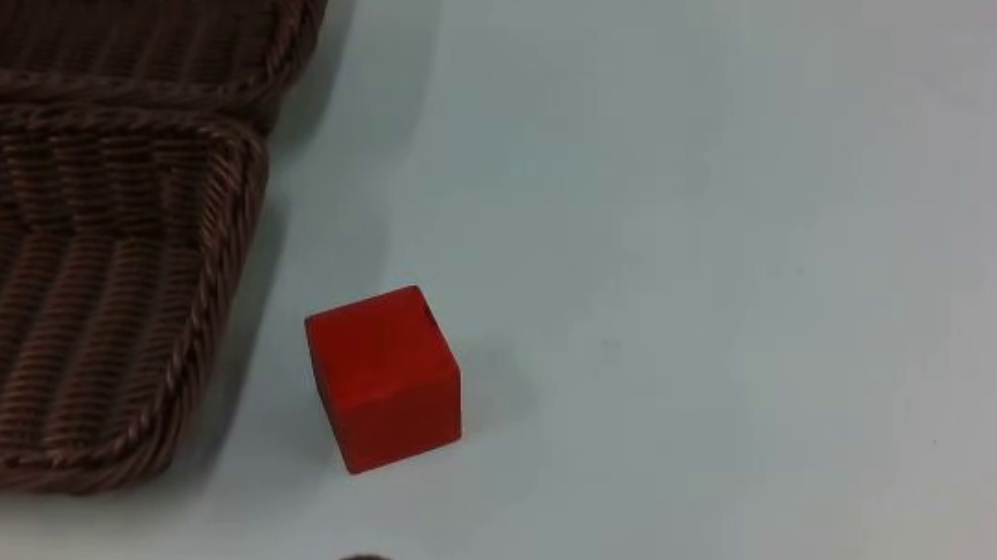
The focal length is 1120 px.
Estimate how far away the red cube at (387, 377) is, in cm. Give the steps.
Real size ~ 6.7 cm
Opposite edges: (363, 300), (413, 456)
Size in pixels = sqrt((413 - 363)**2 + (456 - 300)**2) = 164 px
Distance = focal length * real size / size in pixels = 1120 * 6.7 / 164 = 45.8 cm
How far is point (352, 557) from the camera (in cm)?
43.3
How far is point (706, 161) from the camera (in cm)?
57.0
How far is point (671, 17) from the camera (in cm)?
64.9
